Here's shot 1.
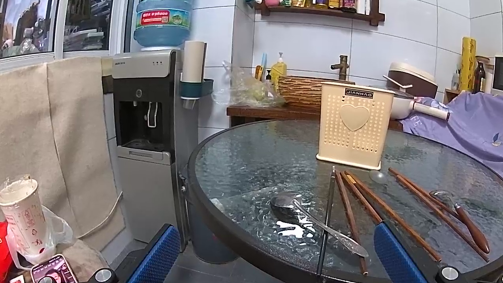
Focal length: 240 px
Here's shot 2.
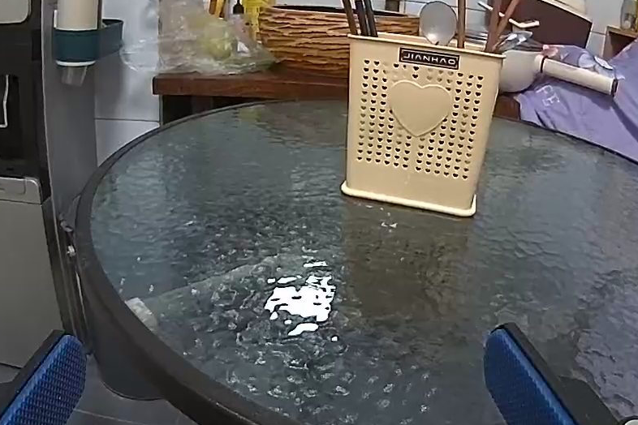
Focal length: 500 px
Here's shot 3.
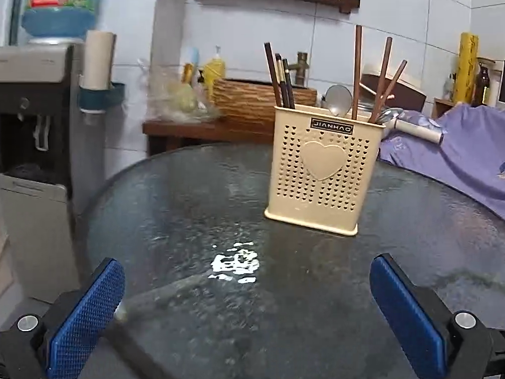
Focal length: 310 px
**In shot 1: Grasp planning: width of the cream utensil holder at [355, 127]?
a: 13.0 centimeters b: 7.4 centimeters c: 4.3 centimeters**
a

